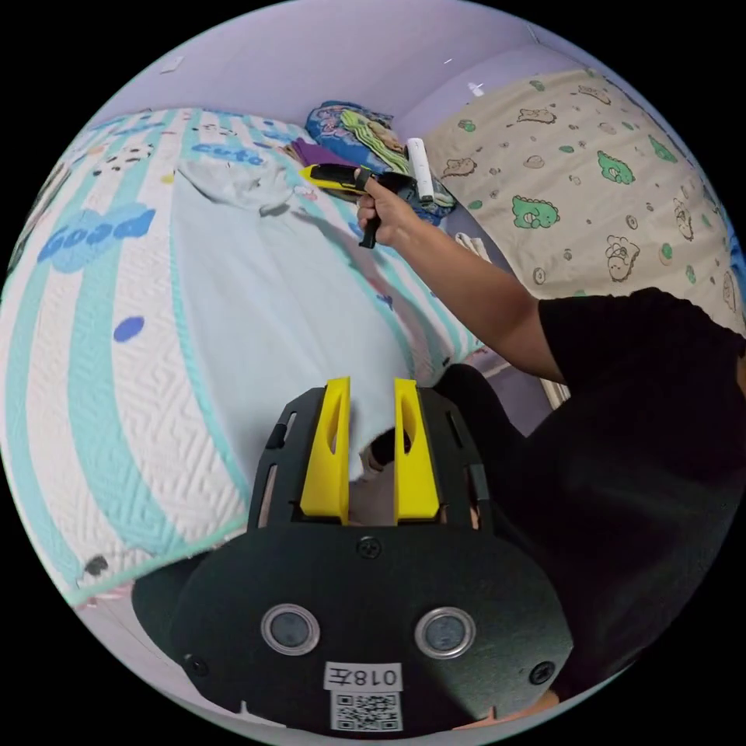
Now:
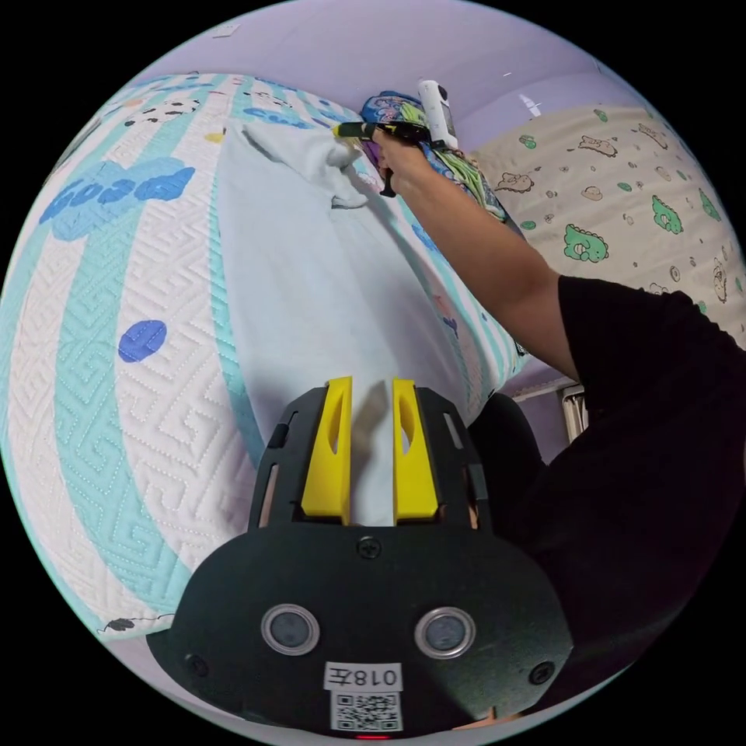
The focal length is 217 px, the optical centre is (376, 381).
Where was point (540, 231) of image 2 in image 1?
[487, 209]
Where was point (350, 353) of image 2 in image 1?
[273, 324]
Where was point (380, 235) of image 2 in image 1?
[309, 235]
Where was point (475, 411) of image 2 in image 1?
[427, 377]
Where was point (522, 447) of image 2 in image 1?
[483, 407]
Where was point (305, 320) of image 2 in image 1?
[237, 304]
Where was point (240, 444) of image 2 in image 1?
[189, 386]
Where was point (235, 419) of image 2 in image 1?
[187, 370]
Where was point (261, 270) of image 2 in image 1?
[205, 275]
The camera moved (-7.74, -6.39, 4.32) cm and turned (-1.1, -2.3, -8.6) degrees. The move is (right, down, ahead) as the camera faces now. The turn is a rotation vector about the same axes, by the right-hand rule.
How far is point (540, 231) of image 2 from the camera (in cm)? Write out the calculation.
Same point in image 1: (487, 209)
Lens distortion: too large to triangulate
Depth by eye ≈ 72.5 cm
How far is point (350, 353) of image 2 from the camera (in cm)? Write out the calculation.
Same point in image 1: (273, 324)
Lens distortion: too large to triangulate
Depth by eye ≈ 19.8 cm
